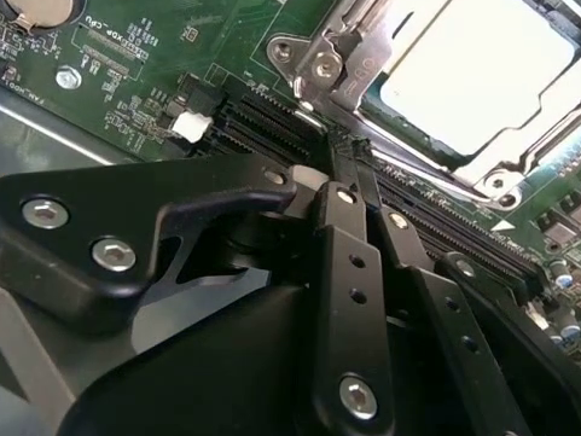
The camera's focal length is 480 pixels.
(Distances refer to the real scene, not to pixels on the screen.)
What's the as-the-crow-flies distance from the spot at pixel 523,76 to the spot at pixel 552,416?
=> Approximately 89 mm.
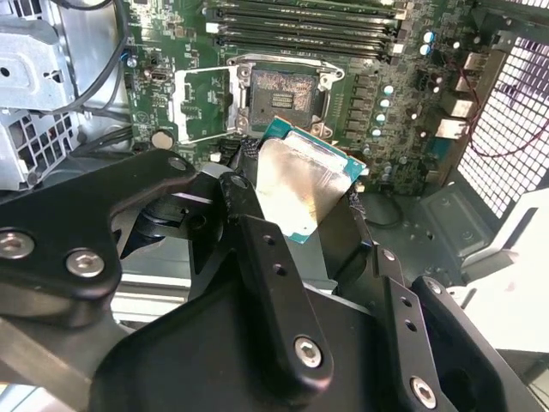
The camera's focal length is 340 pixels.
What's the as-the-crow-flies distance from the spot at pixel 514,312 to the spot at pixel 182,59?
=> Approximately 337 mm.
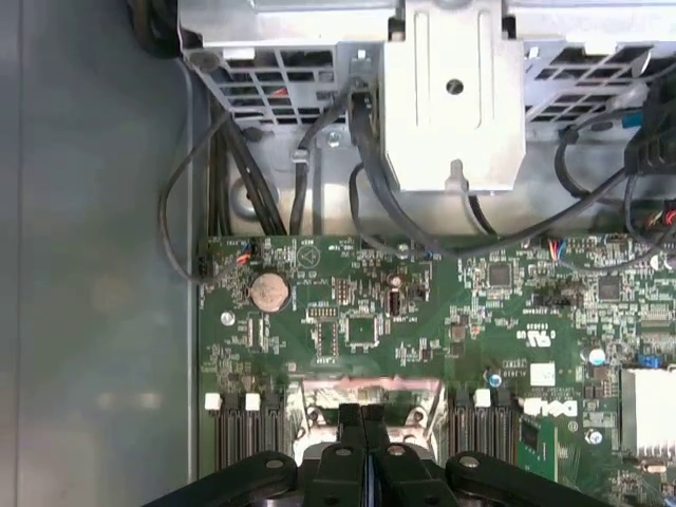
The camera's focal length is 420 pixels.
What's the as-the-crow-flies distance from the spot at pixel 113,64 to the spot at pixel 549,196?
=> Approximately 222 mm.
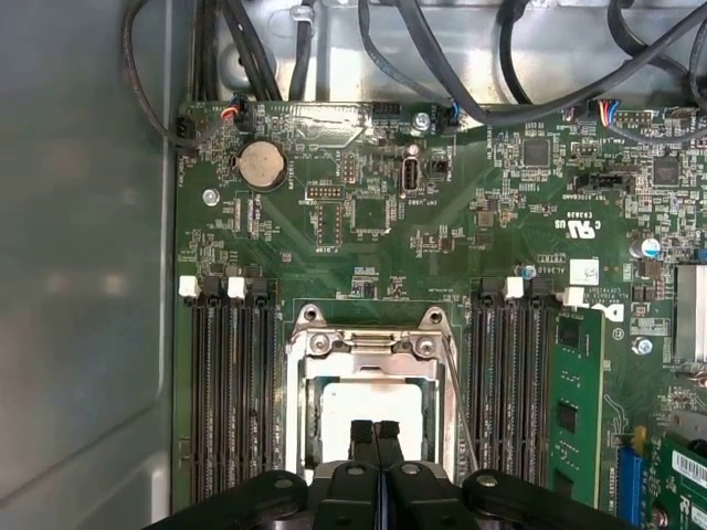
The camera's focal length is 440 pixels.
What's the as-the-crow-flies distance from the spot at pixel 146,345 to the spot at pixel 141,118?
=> Approximately 91 mm.
